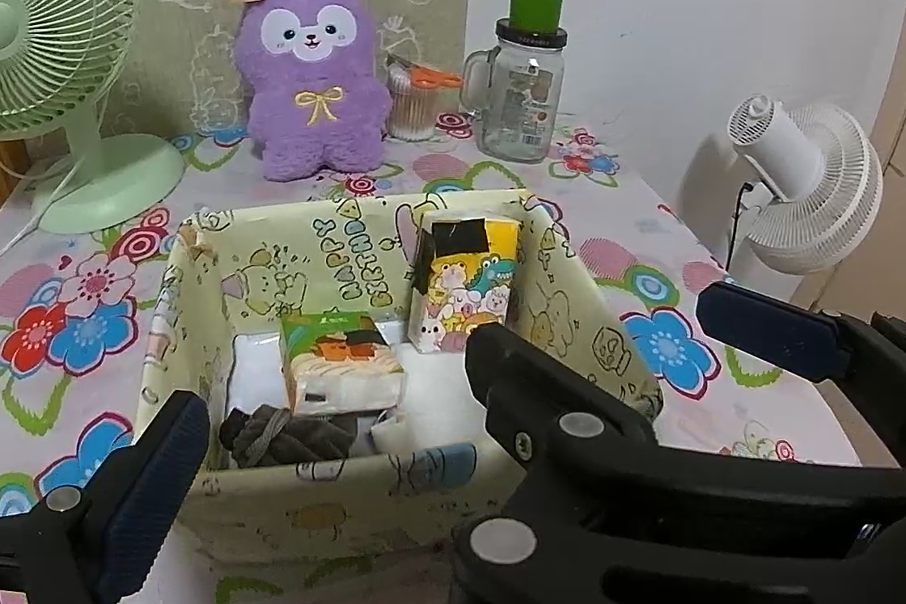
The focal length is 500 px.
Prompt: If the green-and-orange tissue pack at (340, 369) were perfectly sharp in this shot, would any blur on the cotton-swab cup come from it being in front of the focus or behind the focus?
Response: behind the focus

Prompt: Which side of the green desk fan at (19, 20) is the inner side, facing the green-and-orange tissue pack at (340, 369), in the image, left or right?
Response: right

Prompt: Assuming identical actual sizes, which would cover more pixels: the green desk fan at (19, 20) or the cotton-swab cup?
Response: the green desk fan

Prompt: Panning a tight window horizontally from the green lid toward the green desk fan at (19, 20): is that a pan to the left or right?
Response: left

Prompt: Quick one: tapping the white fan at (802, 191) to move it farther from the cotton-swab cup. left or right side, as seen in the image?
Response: left

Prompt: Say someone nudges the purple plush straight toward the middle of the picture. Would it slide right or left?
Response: right

